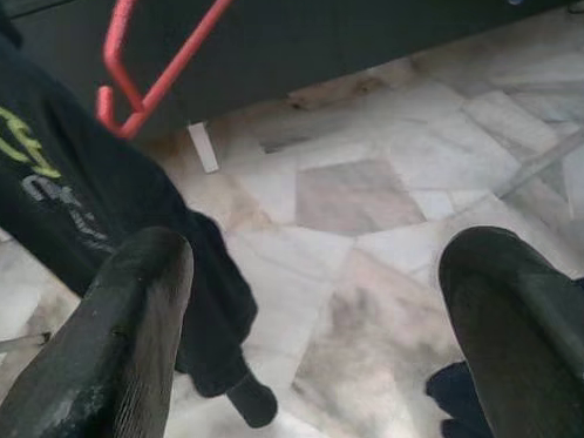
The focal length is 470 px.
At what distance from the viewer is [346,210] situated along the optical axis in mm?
1019

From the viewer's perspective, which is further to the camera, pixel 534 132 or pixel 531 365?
pixel 534 132

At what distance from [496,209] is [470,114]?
1.028 ft

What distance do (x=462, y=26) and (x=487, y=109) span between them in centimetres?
23.7

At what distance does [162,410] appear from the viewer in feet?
0.266

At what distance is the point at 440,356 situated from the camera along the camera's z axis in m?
0.771

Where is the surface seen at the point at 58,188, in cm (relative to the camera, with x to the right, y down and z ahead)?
(-17.7, -2.3, 35.3)

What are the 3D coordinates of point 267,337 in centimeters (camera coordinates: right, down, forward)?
(-4.3, 21.7, 85.2)

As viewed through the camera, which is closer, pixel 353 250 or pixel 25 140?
pixel 25 140

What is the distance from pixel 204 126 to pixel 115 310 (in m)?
1.071

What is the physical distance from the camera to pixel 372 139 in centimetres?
116.4

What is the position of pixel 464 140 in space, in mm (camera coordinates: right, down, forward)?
(400, -180, 1098)

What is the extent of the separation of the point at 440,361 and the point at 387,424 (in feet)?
0.454

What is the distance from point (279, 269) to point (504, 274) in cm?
87.5

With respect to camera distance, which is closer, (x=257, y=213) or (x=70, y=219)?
(x=70, y=219)

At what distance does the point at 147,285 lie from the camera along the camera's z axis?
0.074 meters

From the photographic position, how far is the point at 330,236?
0.980 m

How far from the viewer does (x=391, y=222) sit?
97.7cm

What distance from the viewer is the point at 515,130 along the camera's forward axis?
3.567 ft

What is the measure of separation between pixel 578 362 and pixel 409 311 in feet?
2.647

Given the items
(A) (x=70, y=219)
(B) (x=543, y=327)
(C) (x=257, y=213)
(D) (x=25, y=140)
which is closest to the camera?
(B) (x=543, y=327)

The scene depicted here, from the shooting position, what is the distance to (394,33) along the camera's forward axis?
0.979m

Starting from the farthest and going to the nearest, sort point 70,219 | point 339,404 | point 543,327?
1. point 339,404
2. point 70,219
3. point 543,327
